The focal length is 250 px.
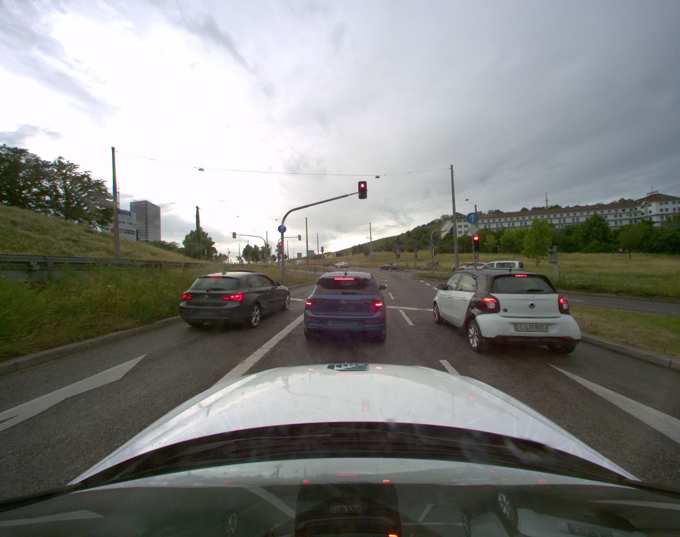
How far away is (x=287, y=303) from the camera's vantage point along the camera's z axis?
9.36m

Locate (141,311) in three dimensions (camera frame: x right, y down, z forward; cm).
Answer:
(-521, 114, 652)

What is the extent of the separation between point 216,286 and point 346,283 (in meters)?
3.25

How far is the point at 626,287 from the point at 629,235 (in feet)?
145

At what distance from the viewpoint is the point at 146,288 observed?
24.2 ft

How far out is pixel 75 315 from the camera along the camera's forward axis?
5.32 metres

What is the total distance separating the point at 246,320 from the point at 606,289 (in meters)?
19.7

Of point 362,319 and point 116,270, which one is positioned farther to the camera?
point 116,270

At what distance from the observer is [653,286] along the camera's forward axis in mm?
13384

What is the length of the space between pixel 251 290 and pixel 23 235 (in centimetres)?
2799

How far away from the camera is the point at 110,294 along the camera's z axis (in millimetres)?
6205

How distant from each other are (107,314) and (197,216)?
46.3 meters

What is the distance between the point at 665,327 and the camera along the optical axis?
20.8 ft

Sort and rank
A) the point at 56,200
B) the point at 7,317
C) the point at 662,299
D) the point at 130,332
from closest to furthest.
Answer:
the point at 7,317
the point at 130,332
the point at 662,299
the point at 56,200

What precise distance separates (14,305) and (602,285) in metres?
23.9

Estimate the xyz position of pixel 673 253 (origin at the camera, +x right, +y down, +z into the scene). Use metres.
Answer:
(66.28, -2.71, 51.26)

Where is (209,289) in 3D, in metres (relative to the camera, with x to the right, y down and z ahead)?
(-3.14, 0.52, 5.91)

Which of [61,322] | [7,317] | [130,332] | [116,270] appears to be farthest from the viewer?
[116,270]

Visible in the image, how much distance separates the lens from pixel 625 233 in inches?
1708

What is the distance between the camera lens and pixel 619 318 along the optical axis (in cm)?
745

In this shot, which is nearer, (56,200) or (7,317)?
(7,317)

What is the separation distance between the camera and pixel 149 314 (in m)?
6.60

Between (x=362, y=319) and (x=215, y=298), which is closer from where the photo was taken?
(x=362, y=319)
